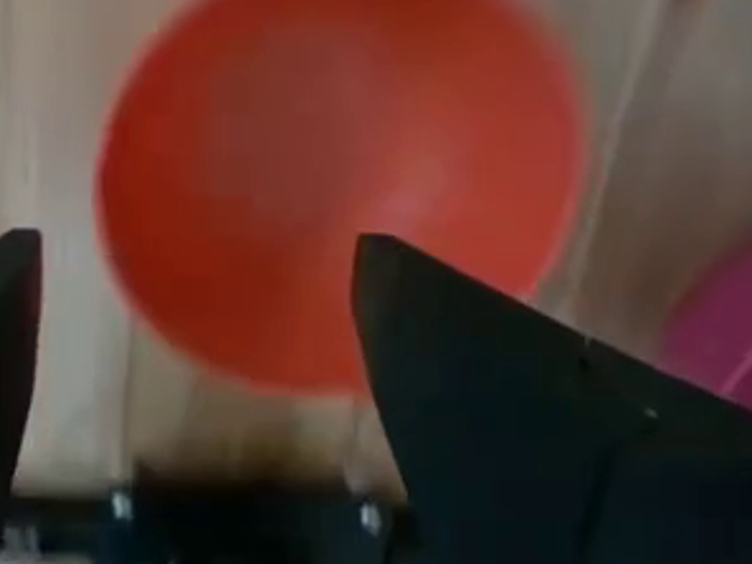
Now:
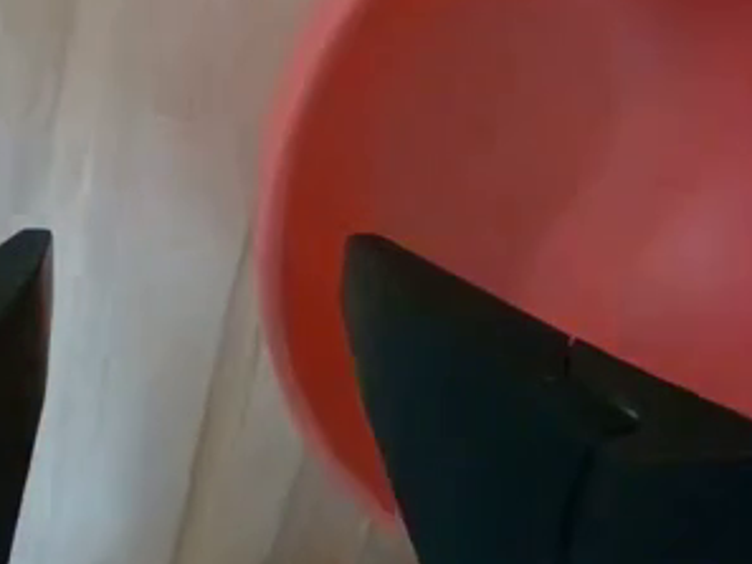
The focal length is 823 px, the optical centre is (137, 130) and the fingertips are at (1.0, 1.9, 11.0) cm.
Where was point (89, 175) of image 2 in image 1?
[34, 153]
